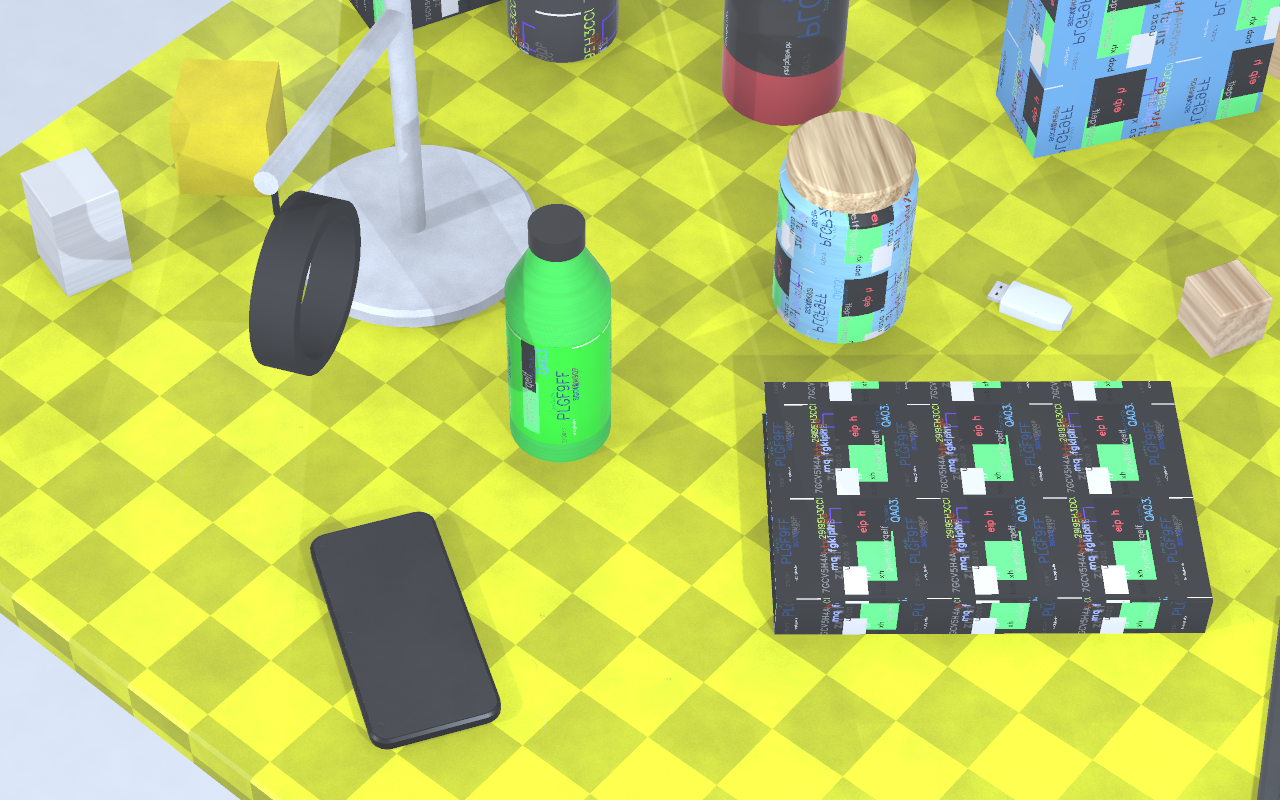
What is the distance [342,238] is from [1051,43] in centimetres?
45.6

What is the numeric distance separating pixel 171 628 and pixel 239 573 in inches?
1.92

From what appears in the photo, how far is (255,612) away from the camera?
4.645 feet

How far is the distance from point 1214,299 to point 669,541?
34.6 cm

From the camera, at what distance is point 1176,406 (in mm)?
1520

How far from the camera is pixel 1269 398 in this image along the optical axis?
1.52 m

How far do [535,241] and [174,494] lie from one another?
255 millimetres

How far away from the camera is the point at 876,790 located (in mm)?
1344

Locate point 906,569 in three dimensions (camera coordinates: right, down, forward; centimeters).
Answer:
(13.9, 8.8, 140.4)

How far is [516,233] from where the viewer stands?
1589 millimetres

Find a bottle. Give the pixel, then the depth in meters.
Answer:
(558, 340), 1.415 meters

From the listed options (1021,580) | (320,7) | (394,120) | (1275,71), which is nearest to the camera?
(1021,580)

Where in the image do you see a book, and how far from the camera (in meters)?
(981, 509), 1.432 meters

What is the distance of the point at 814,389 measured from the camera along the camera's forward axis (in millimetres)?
1489

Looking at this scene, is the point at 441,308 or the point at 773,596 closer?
the point at 773,596

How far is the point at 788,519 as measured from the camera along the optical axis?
1426 mm

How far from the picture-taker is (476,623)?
4.634ft

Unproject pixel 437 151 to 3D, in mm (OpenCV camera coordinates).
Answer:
(-123, -151, 1636)

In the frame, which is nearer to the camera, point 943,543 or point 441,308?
point 943,543
